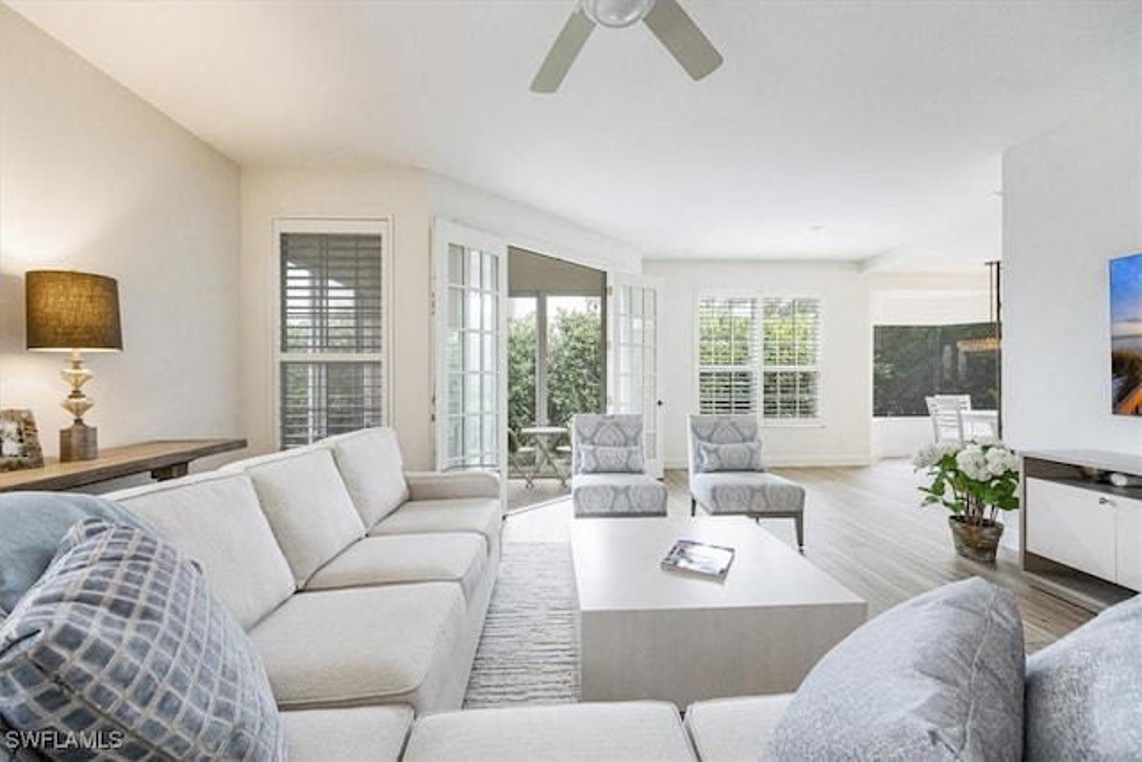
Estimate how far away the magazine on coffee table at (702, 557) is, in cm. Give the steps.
Edges: (667, 552), (731, 565)
Actual span ≈ 25.9 cm
Apparent span = √((731 - 667)² + (565 - 552)²) = 65 px
Focal length ≈ 550 px
Depth = focal length · actual span / apparent span = 550 · 25.9 / 65 = 219.2 cm
